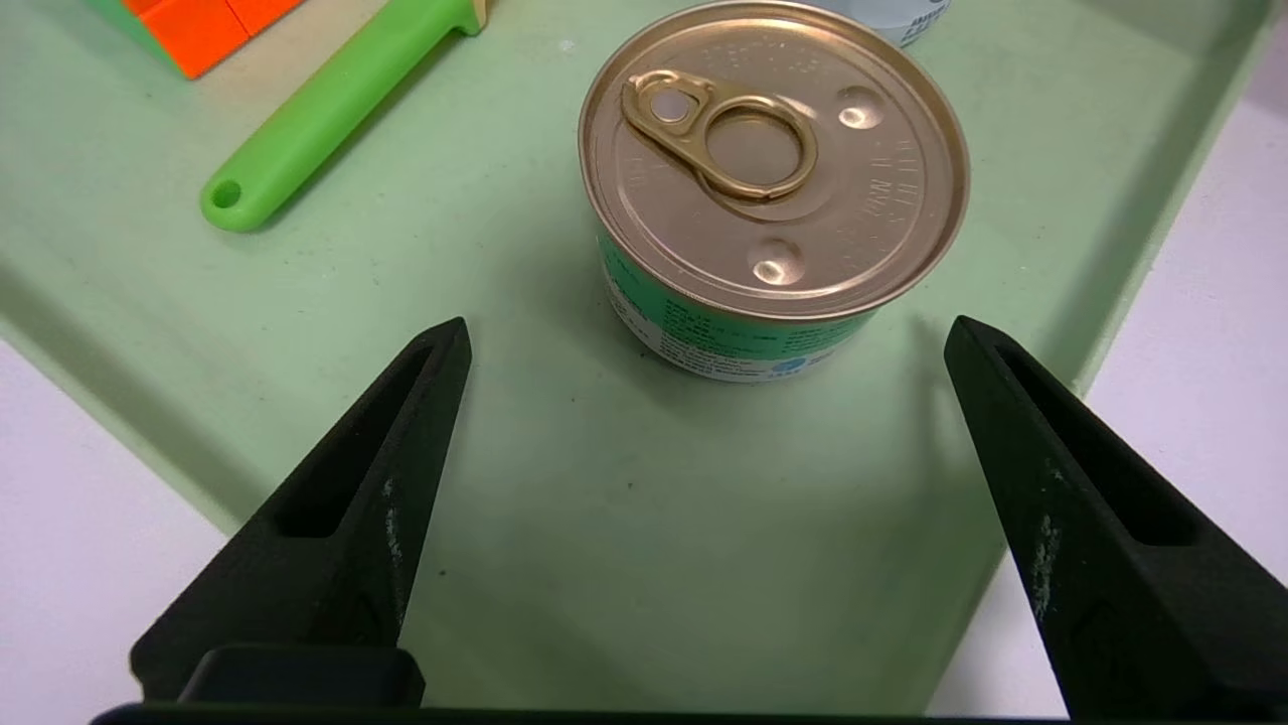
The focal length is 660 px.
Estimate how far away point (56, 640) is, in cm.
11.7
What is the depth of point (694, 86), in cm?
10.7
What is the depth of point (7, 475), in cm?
12.6
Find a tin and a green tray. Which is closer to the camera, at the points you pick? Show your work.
Tin: at (771, 142), depth: about 10.5 cm
Green tray: at (712, 545), depth: about 12.9 cm
Depths: 10.5 < 12.9
Answer: tin
